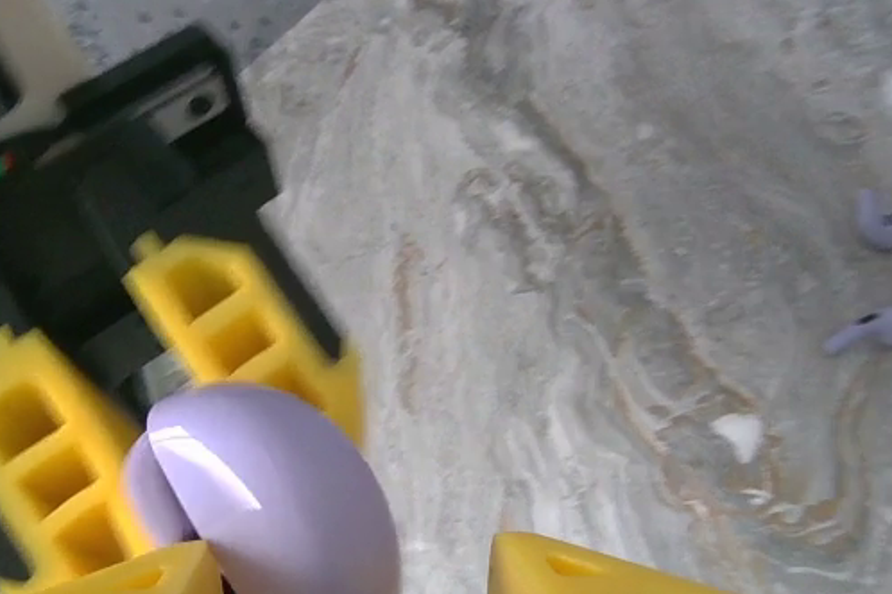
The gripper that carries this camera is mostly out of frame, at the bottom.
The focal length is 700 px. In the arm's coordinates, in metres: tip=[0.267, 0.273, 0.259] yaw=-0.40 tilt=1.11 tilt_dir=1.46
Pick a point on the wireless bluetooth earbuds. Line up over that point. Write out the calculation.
Wireless bluetooth earbuds: pixel (871, 331)
Going straight down, the gripper lands at: (355, 569)
Offset right in the image: about 0.112 m
Offset up in the image: about 0.125 m
Image right, in the arm's axes = (cos(yaw), sin(yaw)) = (cos(-0.40), sin(-0.40)) = (0.921, -0.389)
Image up, in the arm's axes = (-sin(yaw), cos(yaw)) = (0.389, 0.921)
Move = offset right * image right + offset up * image up = 0.112 * (0.921, -0.389) + 0.125 * (0.389, 0.921) = (0.152, 0.072) m
New position = tip + move = (0.267, 0.273) + (0.152, 0.072) = (0.419, 0.345) m
Distance to move = sqrt(0.152^2 + 0.072^2) = 0.168 m
Lined up before moving (within 0.02 m)? 0.168 >= 0.02, so no
